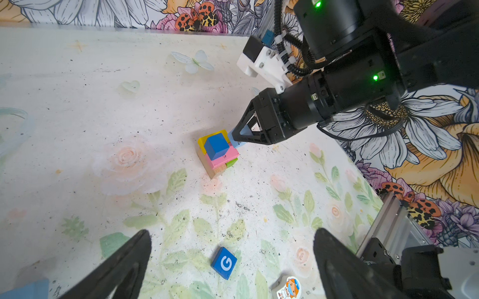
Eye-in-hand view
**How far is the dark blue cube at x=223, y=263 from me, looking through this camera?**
About 260 mm

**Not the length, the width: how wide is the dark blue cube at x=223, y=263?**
About 33 mm

